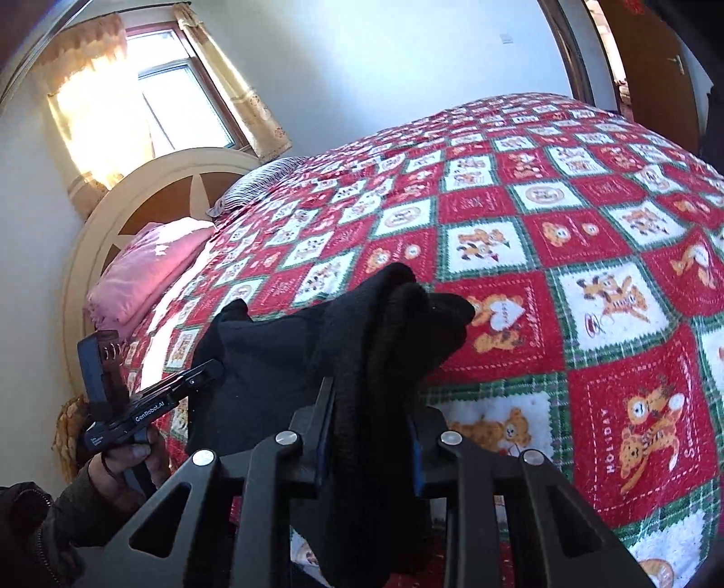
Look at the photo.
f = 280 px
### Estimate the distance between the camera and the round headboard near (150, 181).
approximately 985 mm

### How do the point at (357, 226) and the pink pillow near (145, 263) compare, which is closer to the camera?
the point at (357, 226)

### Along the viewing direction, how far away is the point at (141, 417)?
approximately 168 mm

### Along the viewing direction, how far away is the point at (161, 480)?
approximately 190 mm

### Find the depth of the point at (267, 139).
approximately 1637 mm

